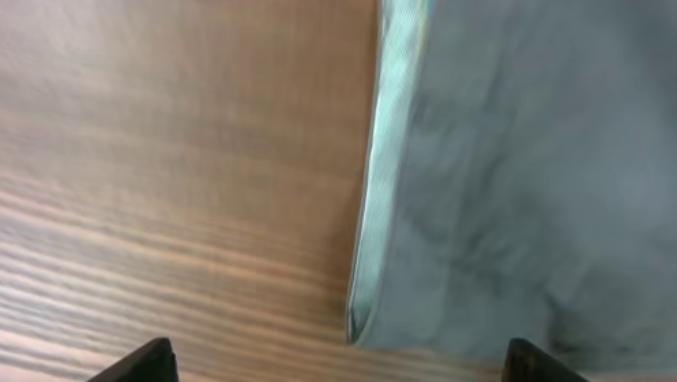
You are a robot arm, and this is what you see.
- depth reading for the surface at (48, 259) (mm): 213
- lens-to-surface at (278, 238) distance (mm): 228
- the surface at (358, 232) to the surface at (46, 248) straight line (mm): 153
